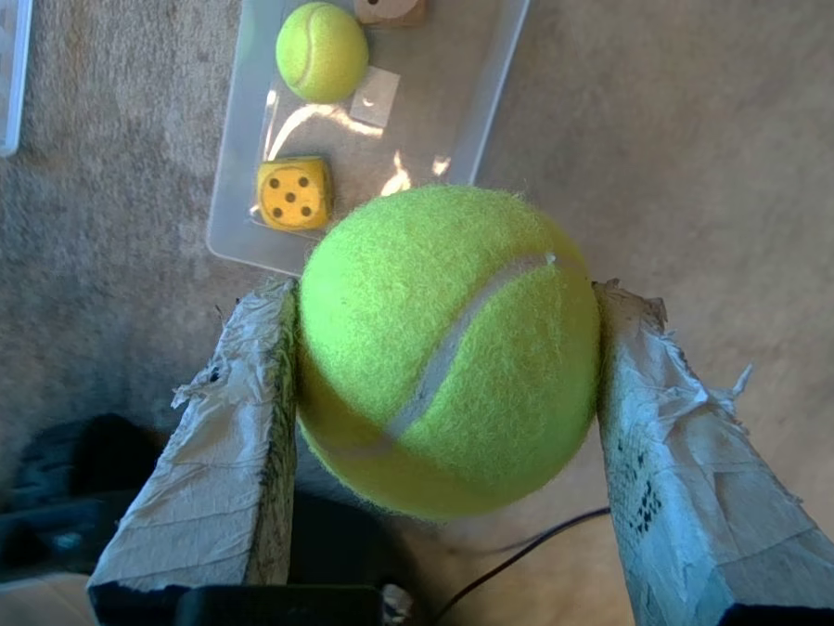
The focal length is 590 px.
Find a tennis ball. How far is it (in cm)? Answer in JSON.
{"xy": [319, 40], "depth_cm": 39.6}
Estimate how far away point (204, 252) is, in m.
0.52
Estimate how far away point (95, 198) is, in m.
0.50
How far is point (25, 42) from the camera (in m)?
0.46
